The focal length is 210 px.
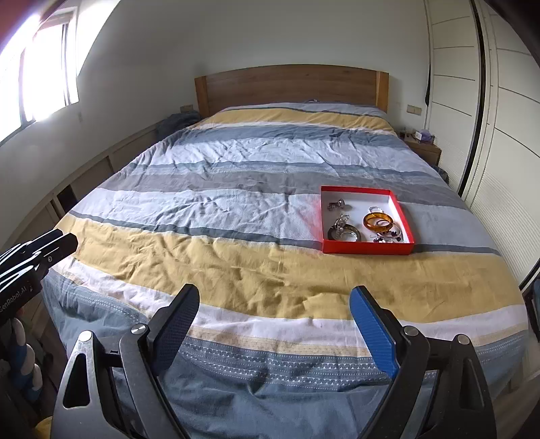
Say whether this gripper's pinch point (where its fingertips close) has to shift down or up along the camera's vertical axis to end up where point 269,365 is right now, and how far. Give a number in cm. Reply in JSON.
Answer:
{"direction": "down", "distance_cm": 15.7}

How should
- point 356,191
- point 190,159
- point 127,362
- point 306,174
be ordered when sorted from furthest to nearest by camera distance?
point 190,159 → point 306,174 → point 356,191 → point 127,362

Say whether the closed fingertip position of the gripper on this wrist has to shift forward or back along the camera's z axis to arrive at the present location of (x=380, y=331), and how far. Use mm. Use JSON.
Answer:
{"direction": "back", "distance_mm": 55}

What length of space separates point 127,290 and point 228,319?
0.799 ft

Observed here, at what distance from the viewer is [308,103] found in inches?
58.59

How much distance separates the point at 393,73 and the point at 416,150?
0.79 metres

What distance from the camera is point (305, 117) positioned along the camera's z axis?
1.37 m

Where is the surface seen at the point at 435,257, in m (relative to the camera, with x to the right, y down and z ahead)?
(0.361, 0.062, 0.364)

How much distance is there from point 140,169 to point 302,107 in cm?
124.7

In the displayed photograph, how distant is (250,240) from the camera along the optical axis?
1.503 ft

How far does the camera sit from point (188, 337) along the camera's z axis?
28.1 centimetres

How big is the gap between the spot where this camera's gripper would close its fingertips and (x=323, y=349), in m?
0.20

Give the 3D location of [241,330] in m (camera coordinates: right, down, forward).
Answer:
(-0.051, 0.154, 0.293)

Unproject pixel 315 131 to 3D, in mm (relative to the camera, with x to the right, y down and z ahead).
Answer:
(246, -601, 1153)

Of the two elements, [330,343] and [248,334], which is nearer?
[330,343]

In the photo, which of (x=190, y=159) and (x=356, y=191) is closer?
(x=356, y=191)

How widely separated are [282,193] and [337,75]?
5.252 feet

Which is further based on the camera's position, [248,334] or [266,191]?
[266,191]

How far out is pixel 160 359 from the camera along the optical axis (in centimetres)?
6.2

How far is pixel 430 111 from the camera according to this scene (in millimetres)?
1373

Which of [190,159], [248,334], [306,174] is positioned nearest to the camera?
[248,334]

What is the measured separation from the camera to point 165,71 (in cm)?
153.3

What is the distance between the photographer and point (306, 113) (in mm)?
1388

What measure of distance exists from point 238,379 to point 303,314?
0.490 feet

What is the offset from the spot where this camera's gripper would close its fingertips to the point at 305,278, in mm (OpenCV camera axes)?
(54, 52, 240)

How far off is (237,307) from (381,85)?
2.04 metres

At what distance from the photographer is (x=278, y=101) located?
5.462 feet
